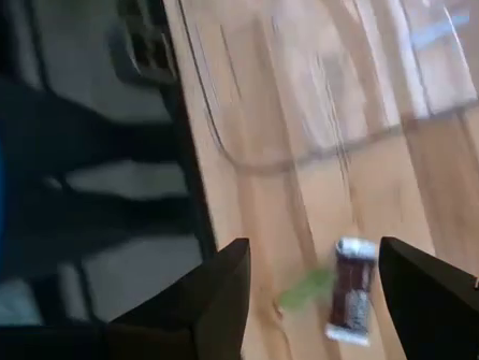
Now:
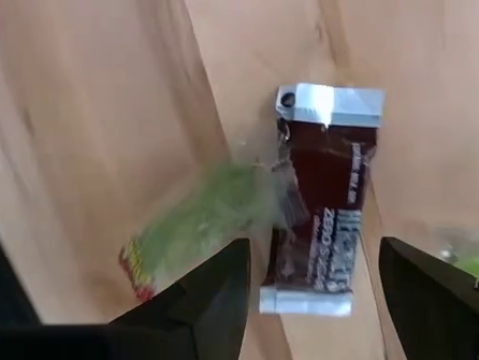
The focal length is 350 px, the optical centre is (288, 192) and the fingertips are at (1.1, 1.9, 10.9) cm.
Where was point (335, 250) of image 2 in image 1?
[357, 308]
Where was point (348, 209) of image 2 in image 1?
[362, 290]
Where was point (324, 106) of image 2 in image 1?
[355, 248]
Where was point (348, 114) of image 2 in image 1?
[364, 252]
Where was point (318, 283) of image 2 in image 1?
[349, 322]
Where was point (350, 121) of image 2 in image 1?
[362, 255]
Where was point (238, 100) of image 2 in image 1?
[322, 243]
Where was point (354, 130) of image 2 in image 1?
[363, 259]
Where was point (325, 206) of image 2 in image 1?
[352, 288]
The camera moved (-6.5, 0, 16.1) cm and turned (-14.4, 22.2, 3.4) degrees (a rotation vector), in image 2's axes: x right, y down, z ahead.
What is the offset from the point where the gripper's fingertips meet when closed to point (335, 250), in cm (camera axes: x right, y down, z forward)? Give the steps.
Same point in image 1: (357, 308)
Lens distortion: small
Corrected for the turn = (357, 308) rotated by (14.4, -22.2, -3.4) degrees = (223, 215)
Shift in x = 223 − 335 = -112 px
Pixels from centre = 223 − 288 = -65 px
Depth = (focal length × move right − pixels from centre × move ahead) / shift = (350 × (-6.5) − (-65) × 16.1) / (-112) = (-2275 − (-1046.5)) / (-112) = -1228.5 / (-112) = 11.0 cm
Right of the camera = (x − centre x) × depth / focal length = (335 − 288) × 11.0 / 350 = 1.5 cm
Down from the camera = (y − centre y) × depth / focal length = (250 − 192) × 11.0 / 350 = 1.8 cm
From the fingertips = (right, down, depth) − fingertips = (1.5, 1.8, 11.0) − (1.1, 1.9, 10.9) = (0.4, -0.1, 0.1) cm
Would the fingertips close on that exact spot? yes
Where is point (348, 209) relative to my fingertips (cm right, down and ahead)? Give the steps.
Same point in image 1: (362, 290)
Lens distortion: small
Corrected for the turn = (362, 290) rotated by (14.4, -22.2, -3.4) degrees = (227, 198)
Shift in x = 227 − 348 = -121 px
Pixels from centre = 227 − 288 = -61 px
Depth = (focal length × move right − pixels from centre × move ahead) / shift = (350 × (-6.5) − (-61) × 16.1) / (-121) = (-2275 − (-982.1)) / (-121) = -1292.9 / (-121) = 10.7 cm
Right of the camera = (x − centre x) × depth / focal length = (348 − 288) × 10.7 / 350 = 1.8 cm
Down from the camera = (y − centre y) × depth / focal length = (209 − 192) × 10.7 / 350 = 0.5 cm
From the fingertips = (right, down, depth) − fingertips = (1.8, 0.5, 10.7) − (1.1, 1.9, 10.9) = (0.7, -1.4, -0.2) cm
Would the fingertips close on that exact spot? maybe
